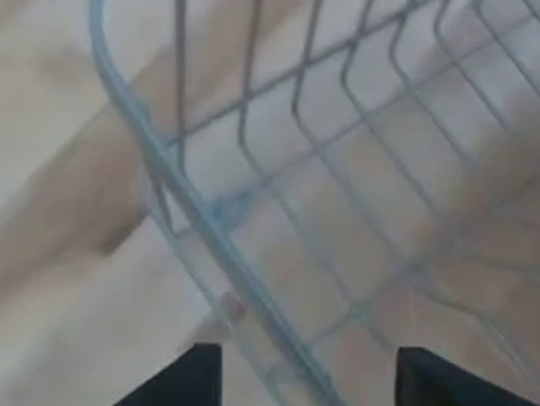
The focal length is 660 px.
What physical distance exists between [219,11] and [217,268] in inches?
4.60

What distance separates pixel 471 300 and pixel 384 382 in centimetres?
5.5

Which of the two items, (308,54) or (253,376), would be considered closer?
(253,376)

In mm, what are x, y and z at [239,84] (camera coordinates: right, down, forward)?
(-13, -50, 290)

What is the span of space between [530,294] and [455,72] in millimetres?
109

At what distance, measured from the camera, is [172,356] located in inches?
9.65

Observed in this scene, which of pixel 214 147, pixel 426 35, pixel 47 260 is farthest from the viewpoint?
pixel 426 35

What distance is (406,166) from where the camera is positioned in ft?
0.97

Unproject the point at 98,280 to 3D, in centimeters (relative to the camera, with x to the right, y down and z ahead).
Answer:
(-6.5, 3.0, 24.8)

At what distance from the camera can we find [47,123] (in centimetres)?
26.4

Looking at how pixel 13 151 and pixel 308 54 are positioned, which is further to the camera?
pixel 308 54

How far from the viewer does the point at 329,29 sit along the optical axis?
0.31 m

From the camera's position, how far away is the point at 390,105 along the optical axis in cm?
30.6

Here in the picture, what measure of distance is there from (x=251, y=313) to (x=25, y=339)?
0.09 meters

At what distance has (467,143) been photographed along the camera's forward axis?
30.9 cm

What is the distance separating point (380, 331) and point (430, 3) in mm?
164

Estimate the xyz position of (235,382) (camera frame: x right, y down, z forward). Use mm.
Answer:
(-13, 69, 248)

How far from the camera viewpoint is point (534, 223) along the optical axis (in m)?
0.30

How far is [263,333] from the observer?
25.6cm

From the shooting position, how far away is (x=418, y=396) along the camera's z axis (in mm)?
92

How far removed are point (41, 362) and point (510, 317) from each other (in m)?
0.19

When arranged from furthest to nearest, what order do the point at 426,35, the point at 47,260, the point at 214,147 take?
the point at 426,35
the point at 214,147
the point at 47,260

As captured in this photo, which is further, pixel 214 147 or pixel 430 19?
pixel 430 19
